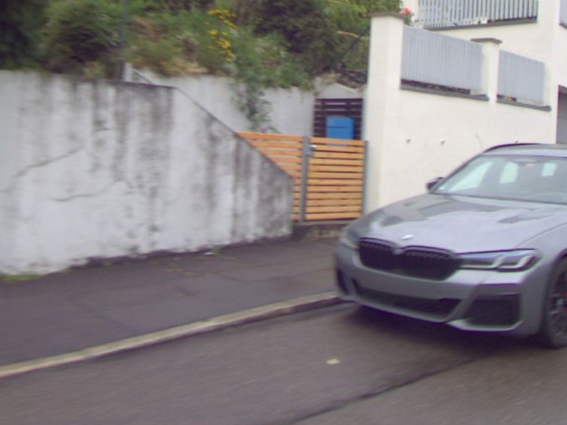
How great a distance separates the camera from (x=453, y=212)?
19.7ft

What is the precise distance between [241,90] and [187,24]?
3.95 feet

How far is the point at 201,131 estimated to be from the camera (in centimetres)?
832

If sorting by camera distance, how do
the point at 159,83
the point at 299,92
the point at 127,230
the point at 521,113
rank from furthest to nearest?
the point at 521,113, the point at 299,92, the point at 159,83, the point at 127,230

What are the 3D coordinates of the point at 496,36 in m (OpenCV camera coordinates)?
(3.63, -2.92, 12.50)

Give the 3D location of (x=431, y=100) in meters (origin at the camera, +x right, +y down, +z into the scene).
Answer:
(2.27, -1.67, 11.26)

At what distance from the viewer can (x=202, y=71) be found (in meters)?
9.72

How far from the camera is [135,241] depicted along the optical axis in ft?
25.6

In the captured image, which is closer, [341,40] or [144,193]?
[144,193]

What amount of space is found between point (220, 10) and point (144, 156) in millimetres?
5712

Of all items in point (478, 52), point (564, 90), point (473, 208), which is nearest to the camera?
point (473, 208)

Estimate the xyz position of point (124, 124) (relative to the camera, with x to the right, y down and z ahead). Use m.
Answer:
(-1.71, -0.90, 7.59)

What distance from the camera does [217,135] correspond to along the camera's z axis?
8.45 m

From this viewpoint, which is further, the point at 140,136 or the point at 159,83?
the point at 159,83

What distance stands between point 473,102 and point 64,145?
7.49m

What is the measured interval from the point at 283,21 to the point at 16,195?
632 cm

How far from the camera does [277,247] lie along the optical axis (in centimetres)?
880

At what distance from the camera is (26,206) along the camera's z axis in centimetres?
688

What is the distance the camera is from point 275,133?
1083 cm

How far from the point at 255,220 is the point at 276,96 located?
8.23 ft

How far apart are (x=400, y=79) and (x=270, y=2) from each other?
2905 millimetres

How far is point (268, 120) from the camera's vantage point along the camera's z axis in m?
10.7
